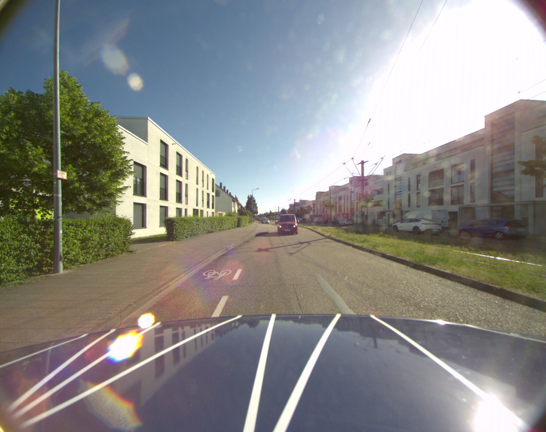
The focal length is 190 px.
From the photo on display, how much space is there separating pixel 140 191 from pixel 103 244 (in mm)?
9129

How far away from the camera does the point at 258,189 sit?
154 feet

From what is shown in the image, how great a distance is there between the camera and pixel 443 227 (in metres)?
16.1

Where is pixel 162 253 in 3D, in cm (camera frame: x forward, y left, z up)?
(849, 496, -155)

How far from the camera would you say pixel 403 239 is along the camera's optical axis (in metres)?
13.3

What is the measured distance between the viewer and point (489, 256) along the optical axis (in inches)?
307

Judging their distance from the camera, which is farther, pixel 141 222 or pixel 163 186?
pixel 163 186

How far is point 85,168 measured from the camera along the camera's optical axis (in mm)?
6417

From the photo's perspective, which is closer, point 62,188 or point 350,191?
point 62,188

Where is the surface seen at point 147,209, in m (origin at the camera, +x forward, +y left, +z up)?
(14.70, 9.67, 0.68)

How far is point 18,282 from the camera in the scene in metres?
4.39

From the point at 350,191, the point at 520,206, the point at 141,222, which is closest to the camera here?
the point at 141,222

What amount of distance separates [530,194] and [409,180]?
1593 cm

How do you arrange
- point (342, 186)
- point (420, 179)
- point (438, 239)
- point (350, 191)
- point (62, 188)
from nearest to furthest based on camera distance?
point (62, 188) → point (438, 239) → point (420, 179) → point (350, 191) → point (342, 186)

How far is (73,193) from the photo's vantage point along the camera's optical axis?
607 cm

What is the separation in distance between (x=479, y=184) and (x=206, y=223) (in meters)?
30.9

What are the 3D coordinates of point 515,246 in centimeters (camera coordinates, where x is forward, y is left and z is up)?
(990, -1247, -144)

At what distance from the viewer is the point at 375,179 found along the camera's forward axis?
1884 inches

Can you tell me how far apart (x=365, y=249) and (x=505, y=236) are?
13948 mm

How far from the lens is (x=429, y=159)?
105 ft

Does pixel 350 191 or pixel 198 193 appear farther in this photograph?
pixel 350 191

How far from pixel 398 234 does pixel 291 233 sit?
953cm

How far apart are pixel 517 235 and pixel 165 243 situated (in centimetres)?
2427
